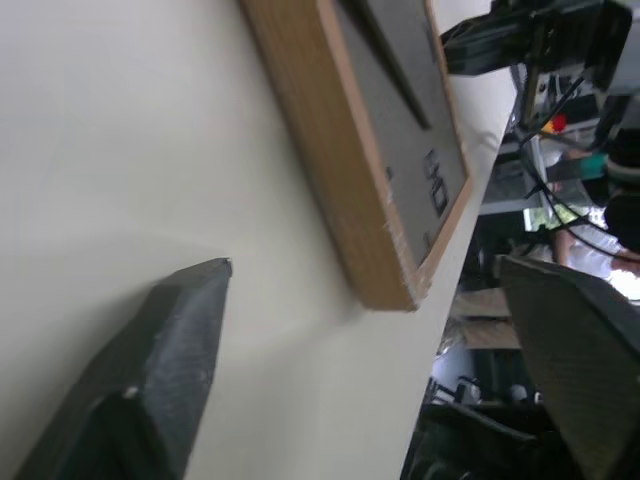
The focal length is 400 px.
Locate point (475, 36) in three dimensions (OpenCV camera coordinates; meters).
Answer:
(0.099, -0.130, 0.247)

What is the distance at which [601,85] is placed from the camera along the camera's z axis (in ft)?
0.821

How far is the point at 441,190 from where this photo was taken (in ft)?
0.626

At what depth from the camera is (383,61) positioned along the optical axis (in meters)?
0.147

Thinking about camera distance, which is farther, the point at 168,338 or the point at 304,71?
the point at 304,71

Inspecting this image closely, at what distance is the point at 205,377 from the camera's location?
0.248 ft

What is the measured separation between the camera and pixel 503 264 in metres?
0.099

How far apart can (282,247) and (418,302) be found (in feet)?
0.174

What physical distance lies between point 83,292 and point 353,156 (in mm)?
79

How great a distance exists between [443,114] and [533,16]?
0.100m

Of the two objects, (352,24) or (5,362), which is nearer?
(5,362)

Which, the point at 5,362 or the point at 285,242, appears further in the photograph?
the point at 285,242

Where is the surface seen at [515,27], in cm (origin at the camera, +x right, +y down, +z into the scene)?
(12.2, -13.4, 24.3)

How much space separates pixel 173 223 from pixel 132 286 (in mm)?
17

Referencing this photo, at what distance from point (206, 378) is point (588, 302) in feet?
0.231

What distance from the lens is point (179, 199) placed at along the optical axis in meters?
0.096

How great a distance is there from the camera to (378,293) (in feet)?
0.464

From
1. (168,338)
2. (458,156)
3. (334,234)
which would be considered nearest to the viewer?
(168,338)

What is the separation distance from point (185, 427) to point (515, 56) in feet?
0.935

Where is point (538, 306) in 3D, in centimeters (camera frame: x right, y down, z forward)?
(4.6, 1.4, 8.2)

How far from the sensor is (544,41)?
9.60 inches

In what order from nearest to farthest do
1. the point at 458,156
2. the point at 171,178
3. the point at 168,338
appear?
the point at 168,338, the point at 171,178, the point at 458,156

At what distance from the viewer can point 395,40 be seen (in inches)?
6.02
